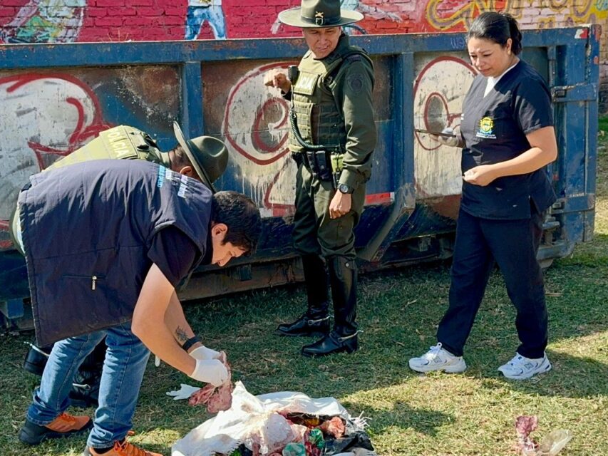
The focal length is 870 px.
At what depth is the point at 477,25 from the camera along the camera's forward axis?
3980mm

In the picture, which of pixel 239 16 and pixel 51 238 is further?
pixel 239 16

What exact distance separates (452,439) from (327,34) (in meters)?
2.01

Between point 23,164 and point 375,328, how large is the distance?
214cm

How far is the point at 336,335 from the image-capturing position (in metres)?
4.62

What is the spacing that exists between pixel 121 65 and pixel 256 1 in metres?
5.73

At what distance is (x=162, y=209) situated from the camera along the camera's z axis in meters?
2.81

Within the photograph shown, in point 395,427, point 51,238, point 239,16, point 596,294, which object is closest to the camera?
point 51,238

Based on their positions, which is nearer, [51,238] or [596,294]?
[51,238]

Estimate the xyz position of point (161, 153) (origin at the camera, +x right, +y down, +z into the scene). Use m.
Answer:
(-0.61, -0.32, 3.76)

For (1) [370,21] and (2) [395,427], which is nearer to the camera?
(2) [395,427]

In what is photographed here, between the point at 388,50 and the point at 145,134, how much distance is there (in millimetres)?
1751

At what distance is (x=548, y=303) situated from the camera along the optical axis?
17.9 feet

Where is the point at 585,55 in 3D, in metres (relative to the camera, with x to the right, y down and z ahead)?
(1.85, -1.13, 5.71)

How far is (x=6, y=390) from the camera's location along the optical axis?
13.6ft

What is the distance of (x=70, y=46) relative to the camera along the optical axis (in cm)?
412

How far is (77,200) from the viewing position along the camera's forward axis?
2895mm

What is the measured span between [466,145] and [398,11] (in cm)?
711

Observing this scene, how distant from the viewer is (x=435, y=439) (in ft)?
12.0

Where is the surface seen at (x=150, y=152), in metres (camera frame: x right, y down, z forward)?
(-0.64, -0.32, 3.64)

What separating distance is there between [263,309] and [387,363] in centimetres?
105

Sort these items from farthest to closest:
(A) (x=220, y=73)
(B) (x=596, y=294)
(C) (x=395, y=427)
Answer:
(B) (x=596, y=294)
(A) (x=220, y=73)
(C) (x=395, y=427)

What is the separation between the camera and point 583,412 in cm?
391
